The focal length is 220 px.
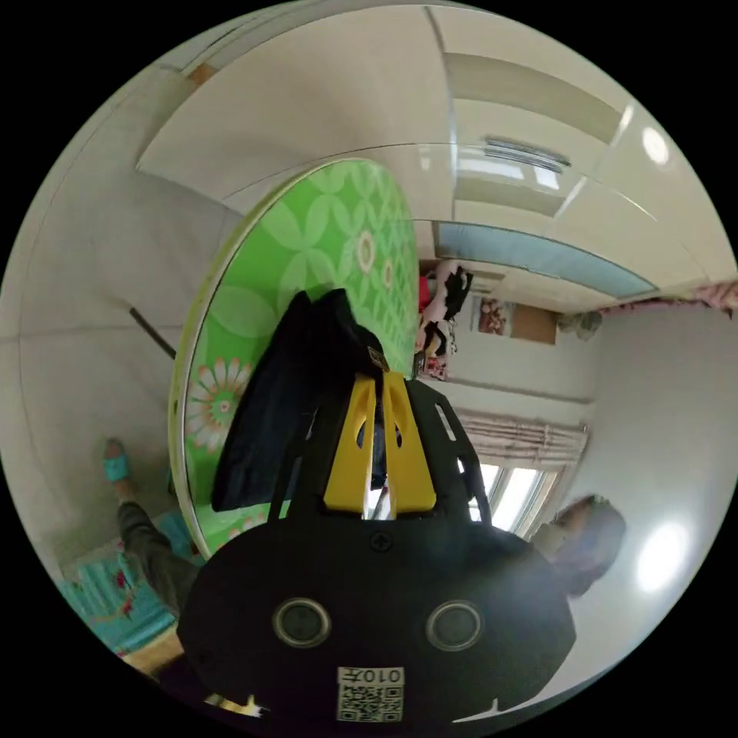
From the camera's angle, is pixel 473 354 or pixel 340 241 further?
pixel 473 354

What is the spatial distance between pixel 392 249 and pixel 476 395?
7.213ft

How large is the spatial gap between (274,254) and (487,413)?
2.512 metres

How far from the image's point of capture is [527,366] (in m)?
2.050

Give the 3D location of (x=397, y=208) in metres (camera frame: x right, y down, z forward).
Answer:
(0.054, -0.335, 0.354)

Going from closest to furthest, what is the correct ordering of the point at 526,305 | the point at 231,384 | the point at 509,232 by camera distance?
the point at 231,384 < the point at 509,232 < the point at 526,305

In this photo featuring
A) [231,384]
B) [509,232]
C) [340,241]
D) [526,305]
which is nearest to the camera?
[231,384]

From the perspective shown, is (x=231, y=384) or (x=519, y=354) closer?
(x=231, y=384)

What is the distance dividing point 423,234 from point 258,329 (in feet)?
3.332

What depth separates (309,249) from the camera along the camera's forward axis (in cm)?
15.5

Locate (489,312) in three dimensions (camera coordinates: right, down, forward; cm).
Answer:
(130.2, -70.3, 211.2)

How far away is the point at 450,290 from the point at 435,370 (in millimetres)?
1256

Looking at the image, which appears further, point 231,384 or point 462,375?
point 462,375

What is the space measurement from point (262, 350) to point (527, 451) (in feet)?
8.885

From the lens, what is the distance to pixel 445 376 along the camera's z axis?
232.9 cm

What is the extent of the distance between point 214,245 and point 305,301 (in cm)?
89.6

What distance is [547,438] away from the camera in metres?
1.840

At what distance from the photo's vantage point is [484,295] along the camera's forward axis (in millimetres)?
1839

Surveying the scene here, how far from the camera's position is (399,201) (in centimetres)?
35.5

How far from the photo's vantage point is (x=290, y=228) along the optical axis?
0.129 meters

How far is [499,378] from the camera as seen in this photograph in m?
2.156

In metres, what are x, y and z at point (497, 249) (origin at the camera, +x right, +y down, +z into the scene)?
(0.627, -0.626, 0.850)

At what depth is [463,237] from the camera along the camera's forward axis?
0.819 m
